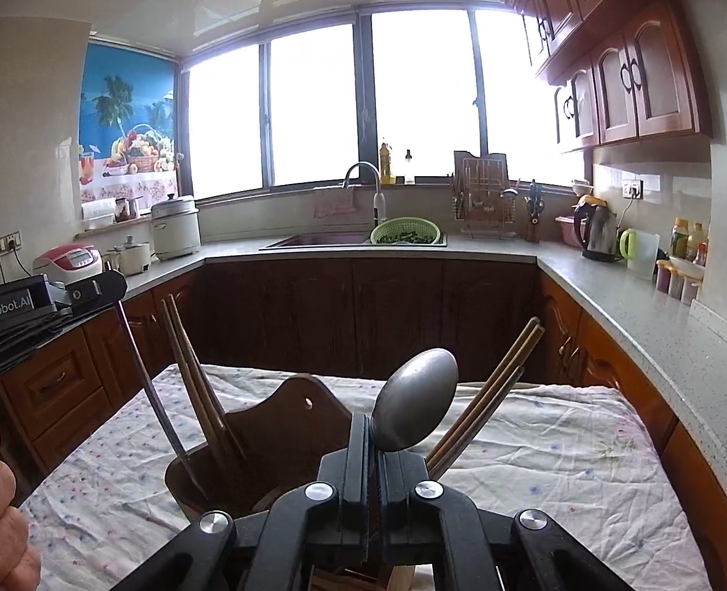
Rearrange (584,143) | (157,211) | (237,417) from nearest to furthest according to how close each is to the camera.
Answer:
(237,417) → (584,143) → (157,211)

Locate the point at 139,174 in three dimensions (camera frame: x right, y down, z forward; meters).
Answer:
(-1.400, -0.808, 1.719)

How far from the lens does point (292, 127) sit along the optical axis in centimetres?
195.4

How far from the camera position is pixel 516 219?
1477 mm

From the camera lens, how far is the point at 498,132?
169.3cm

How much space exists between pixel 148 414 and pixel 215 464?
13.19 inches

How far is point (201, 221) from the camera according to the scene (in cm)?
209.1

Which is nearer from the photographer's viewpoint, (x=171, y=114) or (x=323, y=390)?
(x=323, y=390)

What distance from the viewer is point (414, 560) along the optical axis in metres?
0.060

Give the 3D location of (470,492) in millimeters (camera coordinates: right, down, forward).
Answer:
(106, 192, 283)

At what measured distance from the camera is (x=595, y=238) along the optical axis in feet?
3.623

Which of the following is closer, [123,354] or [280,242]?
[123,354]

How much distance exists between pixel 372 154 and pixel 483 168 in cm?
68.8

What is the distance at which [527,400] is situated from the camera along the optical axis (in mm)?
416

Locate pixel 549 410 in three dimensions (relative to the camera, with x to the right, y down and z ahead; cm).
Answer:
(25.0, 14.7, 38.6)

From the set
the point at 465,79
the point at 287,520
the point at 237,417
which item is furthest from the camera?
the point at 465,79

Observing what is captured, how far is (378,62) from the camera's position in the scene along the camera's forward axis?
5.657 feet

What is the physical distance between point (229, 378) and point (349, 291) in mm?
870

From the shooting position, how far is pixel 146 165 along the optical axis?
5.764 feet

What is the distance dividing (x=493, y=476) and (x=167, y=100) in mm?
2683

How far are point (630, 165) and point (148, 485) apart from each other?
1.922 metres

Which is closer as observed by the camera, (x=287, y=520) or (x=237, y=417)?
(x=287, y=520)

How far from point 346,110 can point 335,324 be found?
4.346 feet
